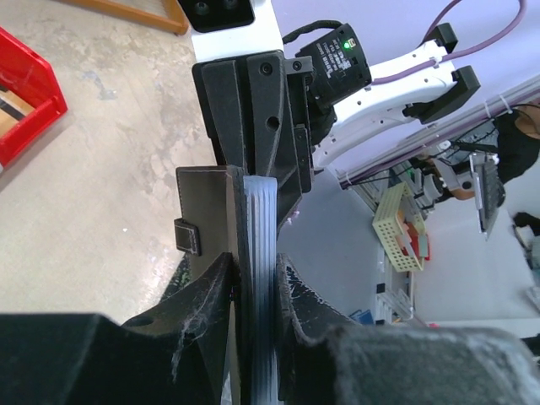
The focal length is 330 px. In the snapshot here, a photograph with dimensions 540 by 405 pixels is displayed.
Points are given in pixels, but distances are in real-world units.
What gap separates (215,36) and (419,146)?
0.776 metres

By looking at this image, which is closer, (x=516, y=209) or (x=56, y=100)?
(x=56, y=100)

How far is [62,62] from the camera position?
1.609 ft

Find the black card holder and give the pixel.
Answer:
(211, 219)

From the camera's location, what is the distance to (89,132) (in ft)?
1.584

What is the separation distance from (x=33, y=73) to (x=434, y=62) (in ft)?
1.613

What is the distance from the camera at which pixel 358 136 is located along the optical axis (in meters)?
0.546

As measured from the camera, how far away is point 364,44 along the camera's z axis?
74.7 cm

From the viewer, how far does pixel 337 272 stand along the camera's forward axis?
812 millimetres

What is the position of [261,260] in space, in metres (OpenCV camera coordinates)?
(-0.005, 0.021, 0.125)

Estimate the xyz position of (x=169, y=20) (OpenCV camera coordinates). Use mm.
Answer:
(-215, -378, 665)

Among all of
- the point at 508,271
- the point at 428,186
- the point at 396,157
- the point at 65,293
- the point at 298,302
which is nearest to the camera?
the point at 298,302

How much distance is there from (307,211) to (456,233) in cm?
283.0

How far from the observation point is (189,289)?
0.318ft

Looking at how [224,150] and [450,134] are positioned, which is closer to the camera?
[224,150]

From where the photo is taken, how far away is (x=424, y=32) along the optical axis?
27.62 inches

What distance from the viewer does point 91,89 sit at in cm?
51.0

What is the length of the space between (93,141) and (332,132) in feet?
1.139
